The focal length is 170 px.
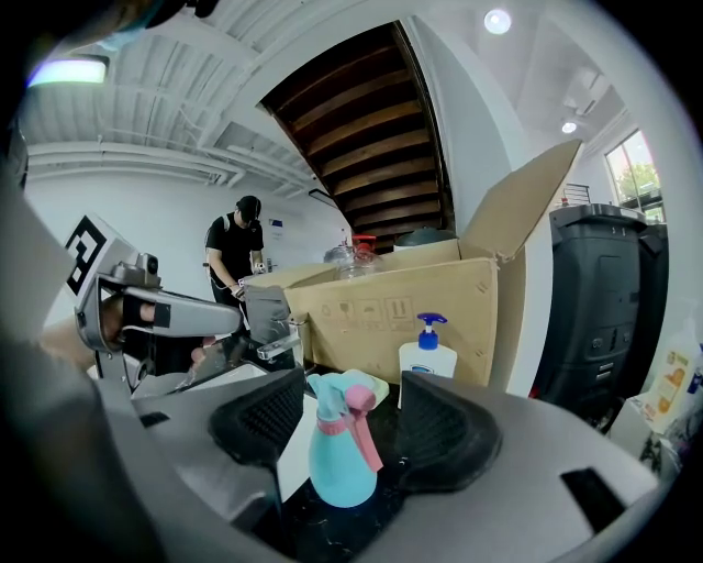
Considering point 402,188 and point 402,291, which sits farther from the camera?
point 402,188

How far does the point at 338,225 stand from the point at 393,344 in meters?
2.93

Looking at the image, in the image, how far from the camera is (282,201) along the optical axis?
2.58 m

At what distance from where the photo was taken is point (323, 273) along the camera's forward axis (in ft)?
2.28

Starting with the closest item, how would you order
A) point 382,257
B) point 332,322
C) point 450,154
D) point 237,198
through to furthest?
1. point 332,322
2. point 382,257
3. point 450,154
4. point 237,198

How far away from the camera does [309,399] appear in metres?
0.33

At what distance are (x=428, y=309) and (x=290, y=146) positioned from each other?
217.9 centimetres

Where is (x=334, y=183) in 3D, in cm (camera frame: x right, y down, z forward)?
(-21.5, -118.9, 177.0)

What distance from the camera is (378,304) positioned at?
0.31 meters

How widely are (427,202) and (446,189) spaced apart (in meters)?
0.37

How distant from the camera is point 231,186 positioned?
1.80 meters

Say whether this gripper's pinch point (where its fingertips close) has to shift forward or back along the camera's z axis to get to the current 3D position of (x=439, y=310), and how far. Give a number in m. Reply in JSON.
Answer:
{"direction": "forward", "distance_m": 0.146}

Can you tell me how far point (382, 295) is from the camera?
298 millimetres

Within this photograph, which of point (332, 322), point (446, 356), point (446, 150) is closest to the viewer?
point (446, 356)

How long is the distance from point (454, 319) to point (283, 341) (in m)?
0.37

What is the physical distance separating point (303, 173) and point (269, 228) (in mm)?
1002

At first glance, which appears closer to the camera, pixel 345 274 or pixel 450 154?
pixel 345 274

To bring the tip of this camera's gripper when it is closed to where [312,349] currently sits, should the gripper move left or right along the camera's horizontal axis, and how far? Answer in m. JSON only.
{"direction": "left", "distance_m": 0.107}

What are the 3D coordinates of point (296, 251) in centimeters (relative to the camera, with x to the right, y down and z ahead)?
(-102.5, -60.0, 288.7)

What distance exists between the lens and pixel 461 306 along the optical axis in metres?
0.23

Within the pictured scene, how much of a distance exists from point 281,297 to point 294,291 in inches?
17.59

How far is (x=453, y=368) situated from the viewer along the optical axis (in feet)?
0.68

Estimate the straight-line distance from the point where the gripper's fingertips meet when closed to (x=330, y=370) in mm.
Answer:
380

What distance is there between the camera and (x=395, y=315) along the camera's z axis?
294 millimetres

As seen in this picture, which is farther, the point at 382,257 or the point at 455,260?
the point at 382,257

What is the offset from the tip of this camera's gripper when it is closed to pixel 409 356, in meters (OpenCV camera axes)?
(0.097, 0.062, 0.140)

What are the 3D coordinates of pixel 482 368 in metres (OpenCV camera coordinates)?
(0.234, 0.152, 0.236)
